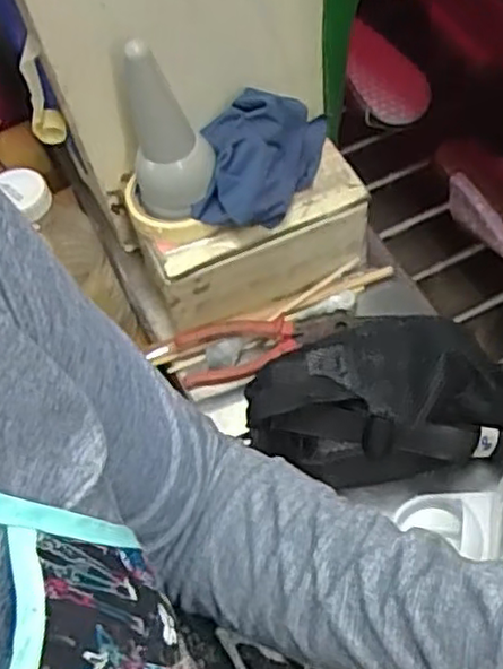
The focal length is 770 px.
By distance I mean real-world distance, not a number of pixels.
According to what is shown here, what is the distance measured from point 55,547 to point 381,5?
951mm

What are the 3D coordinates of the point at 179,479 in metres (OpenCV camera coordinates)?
(-0.031, 0.064, 0.345)

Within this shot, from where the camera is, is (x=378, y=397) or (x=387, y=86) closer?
(x=378, y=397)

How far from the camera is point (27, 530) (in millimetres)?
228

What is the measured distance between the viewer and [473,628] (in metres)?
0.27

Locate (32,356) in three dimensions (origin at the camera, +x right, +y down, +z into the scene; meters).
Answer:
(-0.064, 0.007, 0.235)

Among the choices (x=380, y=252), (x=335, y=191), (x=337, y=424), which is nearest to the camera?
(x=337, y=424)

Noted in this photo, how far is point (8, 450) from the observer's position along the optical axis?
0.762 ft

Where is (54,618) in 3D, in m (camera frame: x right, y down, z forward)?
(-0.054, 0.079, 0.220)

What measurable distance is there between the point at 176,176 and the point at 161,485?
14.28 inches

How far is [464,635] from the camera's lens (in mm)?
272

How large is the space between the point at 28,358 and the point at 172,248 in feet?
1.42

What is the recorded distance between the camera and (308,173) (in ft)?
2.24

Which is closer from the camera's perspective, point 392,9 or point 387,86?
point 387,86

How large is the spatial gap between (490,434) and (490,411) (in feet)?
0.06

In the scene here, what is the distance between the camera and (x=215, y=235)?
655mm

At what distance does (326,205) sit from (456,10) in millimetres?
473

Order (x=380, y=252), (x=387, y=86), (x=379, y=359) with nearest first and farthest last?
(x=379, y=359), (x=380, y=252), (x=387, y=86)

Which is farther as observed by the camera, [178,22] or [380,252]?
[380,252]

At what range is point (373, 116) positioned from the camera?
86.7cm

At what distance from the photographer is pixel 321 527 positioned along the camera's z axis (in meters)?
0.33

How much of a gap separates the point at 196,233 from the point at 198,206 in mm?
23

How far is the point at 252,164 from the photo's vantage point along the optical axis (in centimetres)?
63.8
